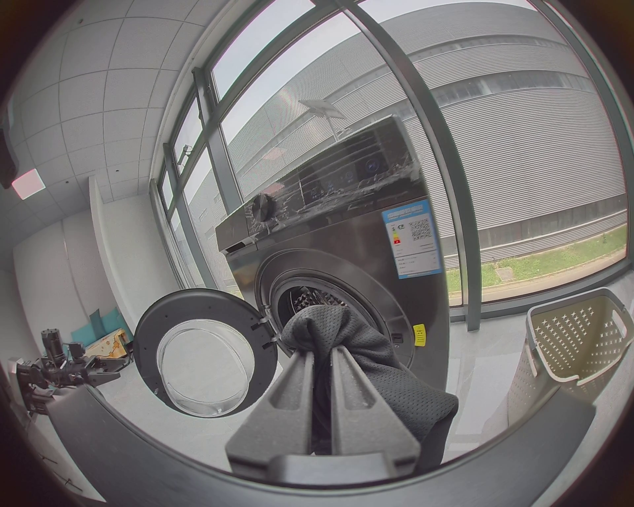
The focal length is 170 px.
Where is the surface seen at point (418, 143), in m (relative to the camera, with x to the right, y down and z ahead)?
(0.455, -0.494, 0.620)

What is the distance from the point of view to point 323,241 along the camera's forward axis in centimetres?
30.7

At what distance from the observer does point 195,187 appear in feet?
6.191

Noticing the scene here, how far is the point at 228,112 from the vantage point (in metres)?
1.197

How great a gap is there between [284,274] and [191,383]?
43.8 centimetres

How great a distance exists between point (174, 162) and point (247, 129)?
6.566 feet

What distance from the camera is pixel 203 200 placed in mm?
1840

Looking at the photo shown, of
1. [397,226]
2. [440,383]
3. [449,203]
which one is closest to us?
[397,226]

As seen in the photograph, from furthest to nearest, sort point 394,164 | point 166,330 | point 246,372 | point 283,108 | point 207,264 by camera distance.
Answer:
point 207,264
point 283,108
point 246,372
point 166,330
point 394,164

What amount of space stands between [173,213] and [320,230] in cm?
366.2

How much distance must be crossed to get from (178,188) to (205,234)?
3.332 feet

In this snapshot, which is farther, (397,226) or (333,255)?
(333,255)

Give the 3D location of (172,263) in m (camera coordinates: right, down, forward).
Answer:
(-2.938, 0.202, 2.853)

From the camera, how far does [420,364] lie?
281 mm

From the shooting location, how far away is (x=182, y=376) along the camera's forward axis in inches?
13.43

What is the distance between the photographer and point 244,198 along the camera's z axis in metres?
1.389

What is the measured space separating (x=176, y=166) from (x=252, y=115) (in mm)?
1976

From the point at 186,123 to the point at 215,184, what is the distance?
119.4 centimetres

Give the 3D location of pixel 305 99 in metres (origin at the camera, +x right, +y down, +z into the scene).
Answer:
(-0.071, -0.925, 0.818)

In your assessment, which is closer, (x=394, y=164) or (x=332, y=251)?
(x=394, y=164)

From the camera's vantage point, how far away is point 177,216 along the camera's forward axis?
2558mm

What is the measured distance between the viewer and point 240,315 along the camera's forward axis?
0.462 metres

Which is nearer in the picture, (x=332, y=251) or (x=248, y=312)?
(x=332, y=251)
